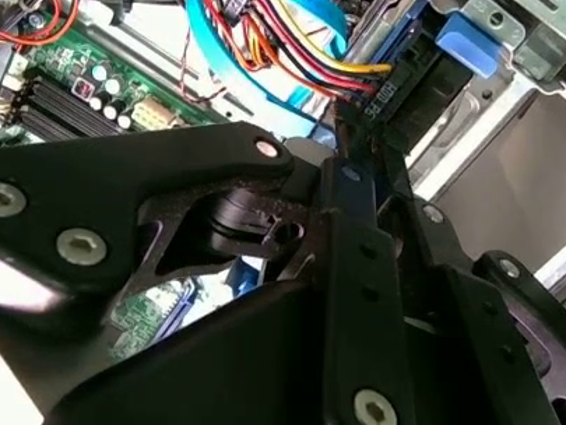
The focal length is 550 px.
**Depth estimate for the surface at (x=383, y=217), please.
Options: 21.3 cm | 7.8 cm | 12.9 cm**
12.9 cm

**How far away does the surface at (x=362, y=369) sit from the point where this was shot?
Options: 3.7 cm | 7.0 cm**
7.0 cm

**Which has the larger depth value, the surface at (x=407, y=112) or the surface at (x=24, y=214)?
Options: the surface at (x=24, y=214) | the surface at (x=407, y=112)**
the surface at (x=407, y=112)

